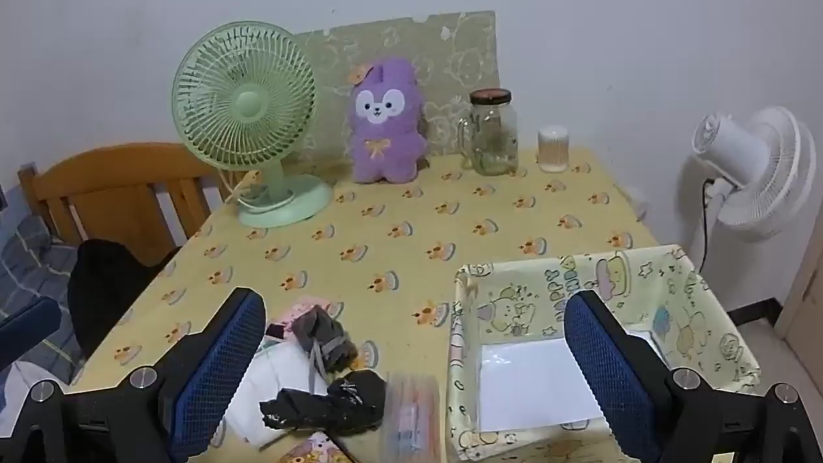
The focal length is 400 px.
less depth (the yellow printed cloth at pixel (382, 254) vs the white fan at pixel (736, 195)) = yellow printed cloth
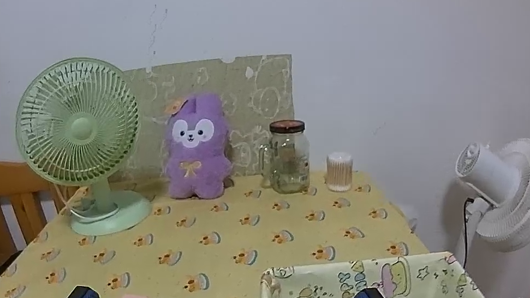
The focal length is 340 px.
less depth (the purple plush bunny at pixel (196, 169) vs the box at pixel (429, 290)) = box
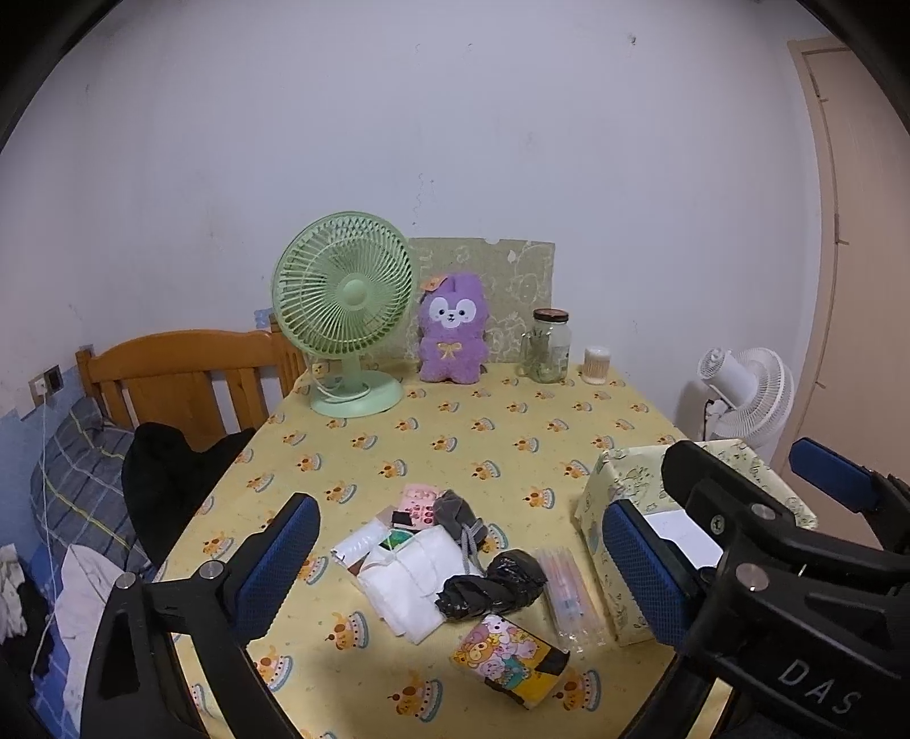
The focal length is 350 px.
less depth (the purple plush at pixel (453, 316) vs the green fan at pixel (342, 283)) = green fan
